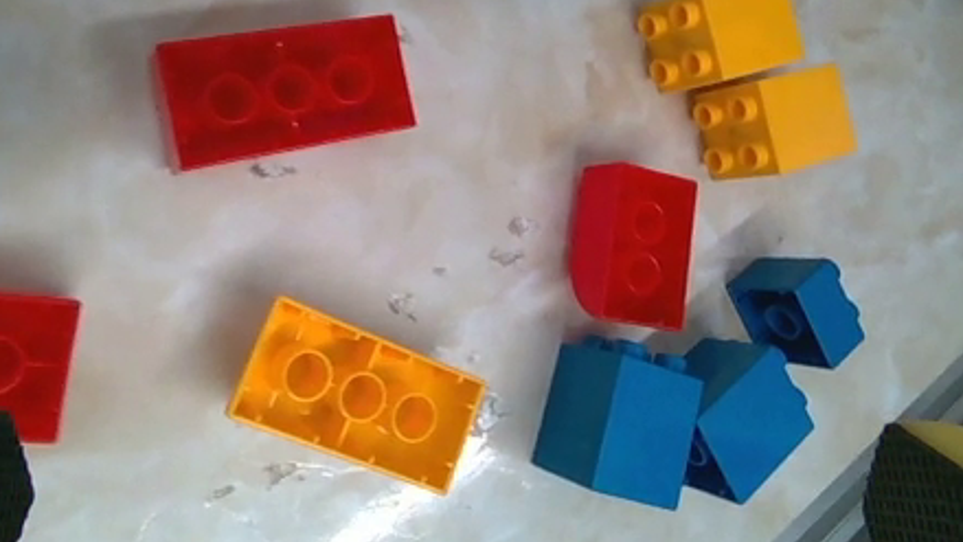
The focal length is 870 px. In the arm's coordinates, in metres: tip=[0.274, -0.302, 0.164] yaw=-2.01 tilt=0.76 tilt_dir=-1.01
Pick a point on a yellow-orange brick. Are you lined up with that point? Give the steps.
Yellow-orange brick: pixel (773, 126)
Spot straight below the gripper: (186, 356)
Error right in the picture ≈ 0.175 m
Error up in the picture ≈ 0.070 m
Picture right, in the arm's axes = (cos(yaw), sin(yaw)) = (cos(-2.01), sin(-2.01)) = (-0.425, -0.905)
Picture up, in the arm's axes = (-sin(yaw), cos(yaw)) = (0.905, -0.425)
Move = error right × picture right + error up × picture up = 0.175 × (-0.425, -0.905) + 0.070 × (0.905, -0.425) = (-0.011, -0.188) m
New position = tip + move = (0.274, -0.302) + (-0.011, -0.188) = (0.263, -0.490) m
Distance to move = √((-0.011)² + (-0.188)²) = 0.188 m
Lined up (within 0.02 m)? 0.188 ≥ 0.02, so no
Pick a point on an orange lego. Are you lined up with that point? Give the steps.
Orange lego: pixel (325, 385)
Spot straight below the gripper: (186, 356)
Error right in the picture ≈ 0.031 m
Error up in the picture ≈ -0.007 m
Picture right, in the arm's axes = (cos(yaw), sin(yaw)) = (cos(-2.01), sin(-2.01)) = (-0.425, -0.905)
Picture up, in the arm's axes = (-sin(yaw), cos(yaw)) = (0.905, -0.425)
Move = error right × picture right + error up × picture up = 0.031 × (-0.425, -0.905) + (-0.007) × (0.905, -0.425) = (-0.020, -0.025) m
New position = tip + move = (0.274, -0.302) + (-0.020, -0.025) = (0.254, -0.327) m
Distance to move = √((-0.020)² + (-0.025)²) = 0.032 m
Lined up (within 0.02 m)? 0.032 ≥ 0.02, so no
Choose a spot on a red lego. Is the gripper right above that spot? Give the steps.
Red lego: pixel (246, 95)
Spot straight below the gripper: (186, 356)
Error right in the picture ≈ 0.007 m
Error up in the picture ≈ 0.066 m
Picture right, in the arm's axes = (cos(yaw), sin(yaw)) = (cos(-2.01), sin(-2.01)) = (-0.425, -0.905)
Picture up, in the arm's axes = (-sin(yaw), cos(yaw)) = (0.905, -0.425)
Move = error right × picture right + error up × picture up = 0.007 × (-0.425, -0.905) + 0.066 × (0.905, -0.425) = (0.057, -0.034) m
New position = tip + move = (0.274, -0.302) + (0.057, -0.034) = (0.331, -0.336) m
Distance to move = √(0.057² + (-0.034)²) = 0.066 m
Lined up (within 0.02 m)? 0.066 ≥ 0.02, so no
